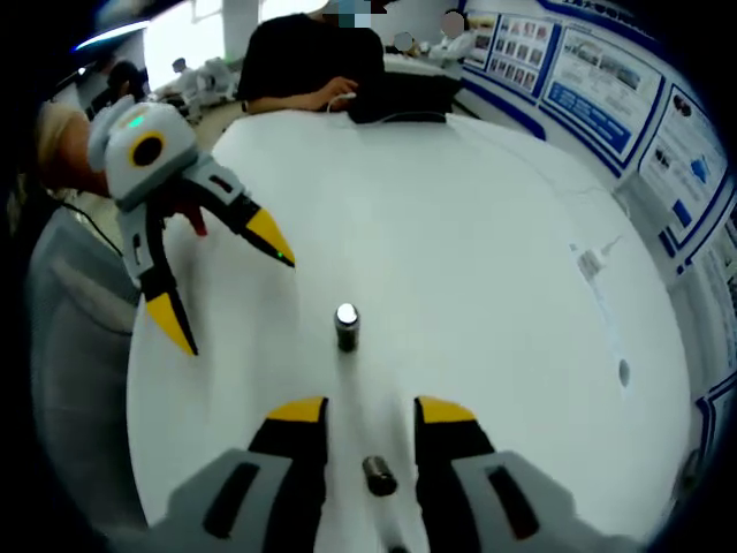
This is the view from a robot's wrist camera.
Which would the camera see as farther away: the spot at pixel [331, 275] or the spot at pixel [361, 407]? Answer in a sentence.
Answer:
Between the spot at pixel [331, 275] and the spot at pixel [361, 407], the greater distance from the camera belongs to the spot at pixel [331, 275].
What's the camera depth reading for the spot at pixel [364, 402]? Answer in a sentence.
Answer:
Relative to the camera, the spot at pixel [364, 402] sits at a depth of 164 mm.
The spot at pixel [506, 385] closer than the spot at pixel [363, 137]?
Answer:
Yes.
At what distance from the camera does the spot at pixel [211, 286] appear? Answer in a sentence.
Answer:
The distance from the camera to the spot at pixel [211, 286] comes out to 199 mm.
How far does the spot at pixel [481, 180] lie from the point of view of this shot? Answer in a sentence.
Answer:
The spot at pixel [481, 180] is at a depth of 336 mm.
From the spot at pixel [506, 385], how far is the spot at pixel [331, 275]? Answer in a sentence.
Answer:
In the real scene, the spot at pixel [506, 385] and the spot at pixel [331, 275] are separated by 186 mm, point to point.
